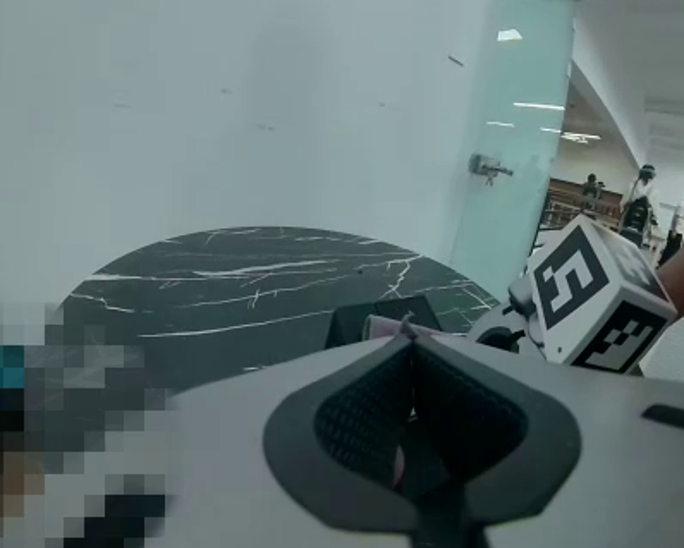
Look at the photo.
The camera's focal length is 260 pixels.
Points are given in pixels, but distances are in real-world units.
how far is it point (461, 231) to point (614, 48)
No need to be exact.
around 254 centimetres
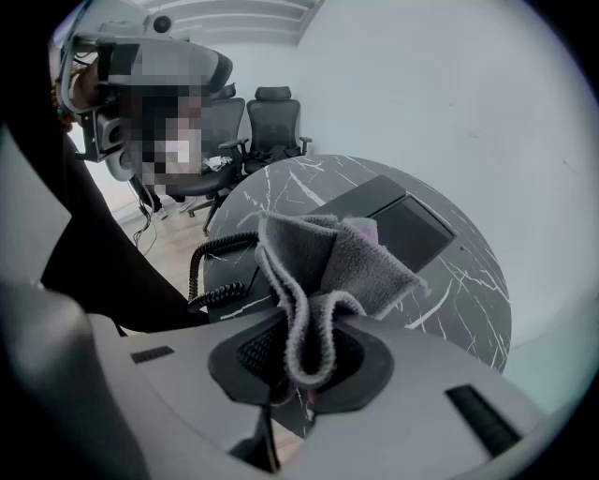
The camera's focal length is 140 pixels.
how far is it point (430, 192) to point (311, 163)
No need to be exact.
around 46 centimetres
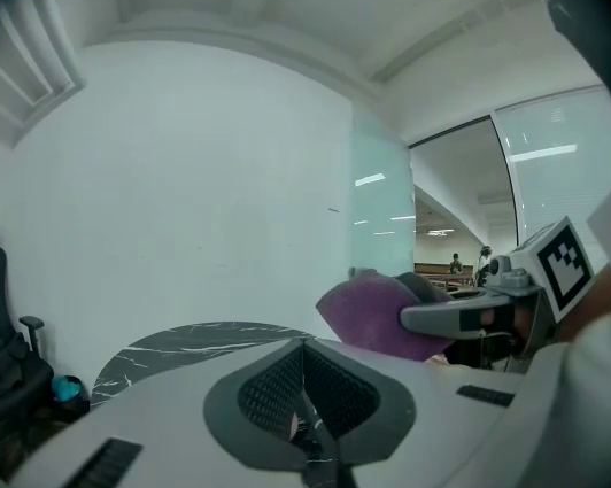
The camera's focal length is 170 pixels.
how far is it point (175, 364) to point (361, 362)
No need to be exact.
around 58 centimetres
